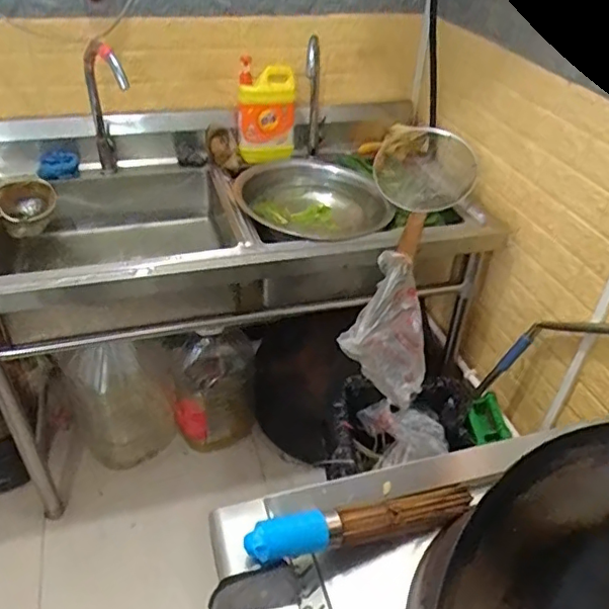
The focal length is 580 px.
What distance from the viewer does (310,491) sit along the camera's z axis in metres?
0.736

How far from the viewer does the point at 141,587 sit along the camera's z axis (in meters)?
1.290

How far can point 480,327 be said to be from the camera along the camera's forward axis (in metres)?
1.493

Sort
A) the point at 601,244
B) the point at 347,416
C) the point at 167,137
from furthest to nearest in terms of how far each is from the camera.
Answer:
the point at 167,137 → the point at 347,416 → the point at 601,244

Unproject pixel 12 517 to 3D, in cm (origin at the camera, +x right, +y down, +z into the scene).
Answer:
(-72.8, 53.1, 144.2)

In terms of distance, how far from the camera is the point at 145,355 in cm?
142.8

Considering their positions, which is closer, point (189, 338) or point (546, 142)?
point (546, 142)

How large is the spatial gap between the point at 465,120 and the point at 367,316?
2.105 feet

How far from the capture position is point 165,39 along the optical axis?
1.215 m

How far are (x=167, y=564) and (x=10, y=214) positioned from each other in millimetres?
838

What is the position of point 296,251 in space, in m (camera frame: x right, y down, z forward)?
(-0.015, -0.106, 1.157)

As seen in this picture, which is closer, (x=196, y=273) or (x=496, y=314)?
(x=196, y=273)

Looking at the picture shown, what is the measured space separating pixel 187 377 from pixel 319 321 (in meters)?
0.361

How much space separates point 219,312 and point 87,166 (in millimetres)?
436

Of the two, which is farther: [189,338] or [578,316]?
[189,338]

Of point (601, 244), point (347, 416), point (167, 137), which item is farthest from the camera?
point (167, 137)

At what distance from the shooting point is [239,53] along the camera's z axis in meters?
1.290

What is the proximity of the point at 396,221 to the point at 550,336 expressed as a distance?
40.7 cm

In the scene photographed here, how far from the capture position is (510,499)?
0.474m

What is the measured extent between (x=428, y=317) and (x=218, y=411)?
641 mm

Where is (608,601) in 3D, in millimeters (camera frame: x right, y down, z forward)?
(272, 266, 518)

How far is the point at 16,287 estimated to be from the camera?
101.3 centimetres

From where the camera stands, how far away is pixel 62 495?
1460 mm
